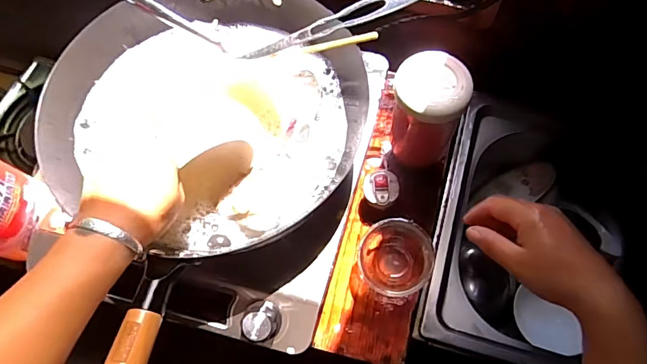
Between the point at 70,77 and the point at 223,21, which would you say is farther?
the point at 223,21

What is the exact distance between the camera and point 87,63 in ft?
1.690

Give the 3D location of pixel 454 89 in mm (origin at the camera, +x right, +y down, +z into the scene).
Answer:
(139, -98, 444)

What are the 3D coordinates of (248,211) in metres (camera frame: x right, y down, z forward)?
(-0.076, 0.030, 0.464)

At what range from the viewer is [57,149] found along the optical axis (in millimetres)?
478

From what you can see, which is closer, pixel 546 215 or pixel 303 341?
pixel 546 215

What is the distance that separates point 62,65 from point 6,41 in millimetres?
1307

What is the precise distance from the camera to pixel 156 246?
45.2 centimetres

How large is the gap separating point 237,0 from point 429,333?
48.4 centimetres

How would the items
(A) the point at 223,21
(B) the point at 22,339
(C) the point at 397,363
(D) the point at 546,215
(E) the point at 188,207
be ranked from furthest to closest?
(A) the point at 223,21 > (C) the point at 397,363 > (E) the point at 188,207 > (D) the point at 546,215 > (B) the point at 22,339

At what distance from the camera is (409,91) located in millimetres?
448

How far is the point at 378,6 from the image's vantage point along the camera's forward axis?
1.560ft

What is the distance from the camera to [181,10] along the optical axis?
1.813ft

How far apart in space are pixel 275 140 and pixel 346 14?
0.540 ft

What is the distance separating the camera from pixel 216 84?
538 mm

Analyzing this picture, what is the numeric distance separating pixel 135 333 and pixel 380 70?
1.365 feet

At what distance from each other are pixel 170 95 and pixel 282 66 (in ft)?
0.450

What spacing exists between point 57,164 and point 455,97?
1.366 feet

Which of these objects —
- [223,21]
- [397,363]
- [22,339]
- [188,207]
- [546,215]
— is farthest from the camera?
[223,21]

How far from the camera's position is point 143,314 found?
36.9cm

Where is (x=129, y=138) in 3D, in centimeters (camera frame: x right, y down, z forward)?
(-21.0, -4.8, 49.5)

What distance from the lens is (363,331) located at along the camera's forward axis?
1.749 feet

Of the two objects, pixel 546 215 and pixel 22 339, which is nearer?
pixel 22 339
